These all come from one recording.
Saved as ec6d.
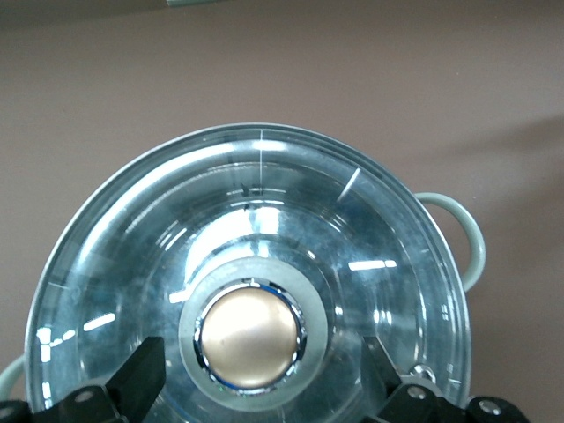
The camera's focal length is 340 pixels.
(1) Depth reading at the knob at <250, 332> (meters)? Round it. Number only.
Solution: 0.15
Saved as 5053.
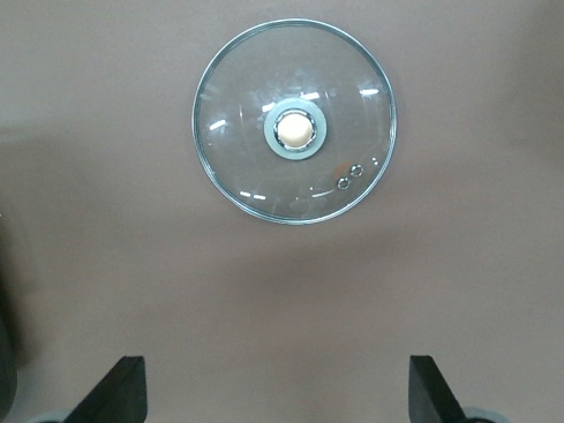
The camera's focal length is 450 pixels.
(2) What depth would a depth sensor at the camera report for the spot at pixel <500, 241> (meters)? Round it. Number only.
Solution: 0.56
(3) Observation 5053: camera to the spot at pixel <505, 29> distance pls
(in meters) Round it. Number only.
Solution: 0.50
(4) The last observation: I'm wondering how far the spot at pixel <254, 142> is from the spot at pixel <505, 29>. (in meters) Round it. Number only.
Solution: 0.32
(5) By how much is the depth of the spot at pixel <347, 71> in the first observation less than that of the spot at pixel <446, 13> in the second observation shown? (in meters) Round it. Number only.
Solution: 0.11
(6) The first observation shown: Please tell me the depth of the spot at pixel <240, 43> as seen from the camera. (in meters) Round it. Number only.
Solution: 0.39
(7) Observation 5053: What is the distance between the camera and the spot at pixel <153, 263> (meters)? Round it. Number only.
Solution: 0.59
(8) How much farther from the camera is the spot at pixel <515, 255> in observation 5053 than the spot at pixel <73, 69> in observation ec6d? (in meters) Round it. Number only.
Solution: 0.19
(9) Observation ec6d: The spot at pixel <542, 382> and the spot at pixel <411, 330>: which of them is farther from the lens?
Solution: spot at pixel <542, 382>
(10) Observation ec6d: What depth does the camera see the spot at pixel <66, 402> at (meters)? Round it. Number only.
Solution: 0.10
